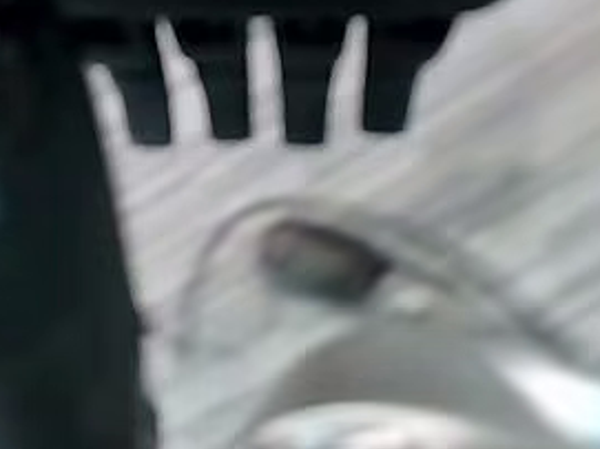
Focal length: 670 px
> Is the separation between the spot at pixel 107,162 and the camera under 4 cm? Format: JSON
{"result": false}
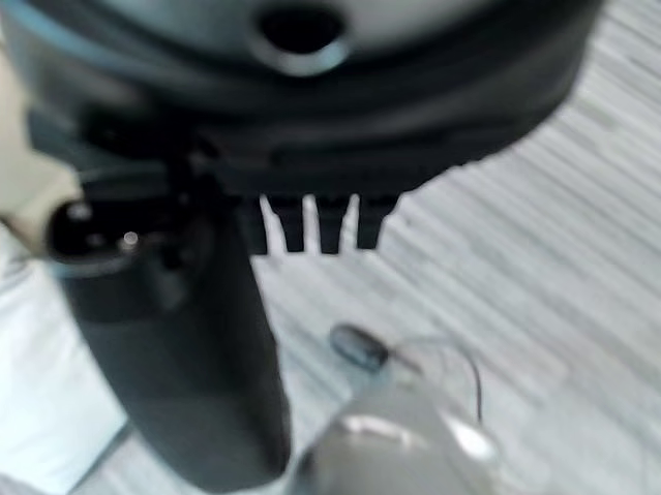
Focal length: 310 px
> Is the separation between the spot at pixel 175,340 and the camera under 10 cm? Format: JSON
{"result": true}
